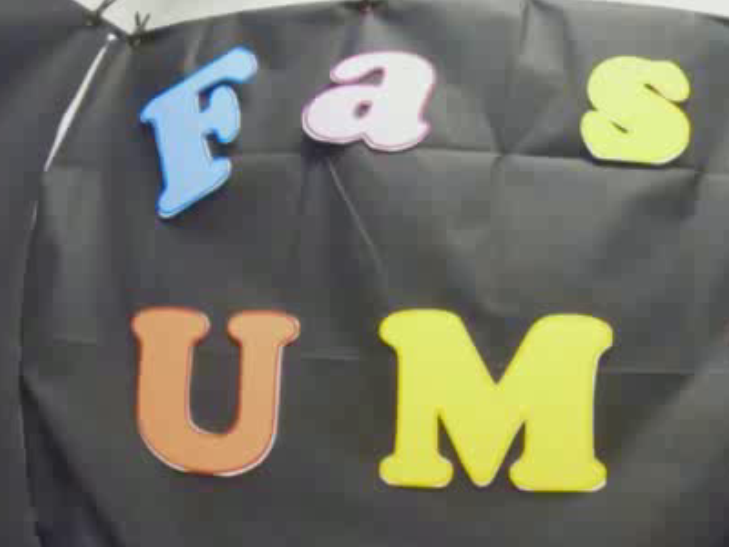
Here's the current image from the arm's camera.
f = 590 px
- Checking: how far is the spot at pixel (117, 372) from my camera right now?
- About 109.3 cm
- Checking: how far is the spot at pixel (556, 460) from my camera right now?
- About 82.4 cm
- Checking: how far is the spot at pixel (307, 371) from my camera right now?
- About 98.8 cm
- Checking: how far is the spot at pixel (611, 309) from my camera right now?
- About 88.7 cm
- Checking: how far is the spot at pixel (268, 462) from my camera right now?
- About 95.6 cm
